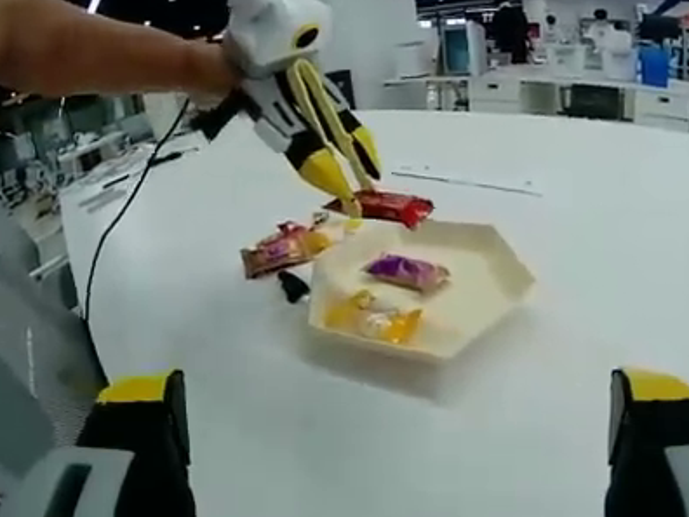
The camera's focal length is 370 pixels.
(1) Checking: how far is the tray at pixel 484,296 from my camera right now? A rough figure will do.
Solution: 33 cm
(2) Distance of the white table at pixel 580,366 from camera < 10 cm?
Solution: no
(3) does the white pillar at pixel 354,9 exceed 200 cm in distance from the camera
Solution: yes
